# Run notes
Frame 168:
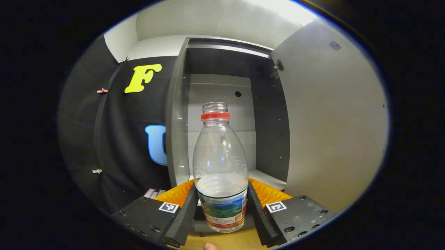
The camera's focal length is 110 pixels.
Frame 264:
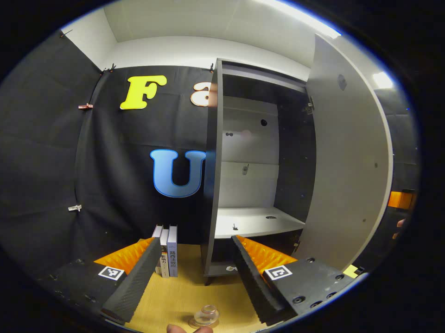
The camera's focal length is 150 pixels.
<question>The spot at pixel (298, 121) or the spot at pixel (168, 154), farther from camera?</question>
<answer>the spot at pixel (168, 154)</answer>
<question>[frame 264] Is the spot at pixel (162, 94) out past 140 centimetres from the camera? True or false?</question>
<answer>false</answer>
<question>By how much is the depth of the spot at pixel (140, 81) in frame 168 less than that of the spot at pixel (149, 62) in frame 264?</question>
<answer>11.2 centimetres</answer>
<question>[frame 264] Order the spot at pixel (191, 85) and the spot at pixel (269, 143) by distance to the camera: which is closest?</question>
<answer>the spot at pixel (269, 143)</answer>
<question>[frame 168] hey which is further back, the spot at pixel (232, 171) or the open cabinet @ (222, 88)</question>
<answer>the open cabinet @ (222, 88)</answer>
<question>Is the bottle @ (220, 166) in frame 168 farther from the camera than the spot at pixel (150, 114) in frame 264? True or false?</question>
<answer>false</answer>
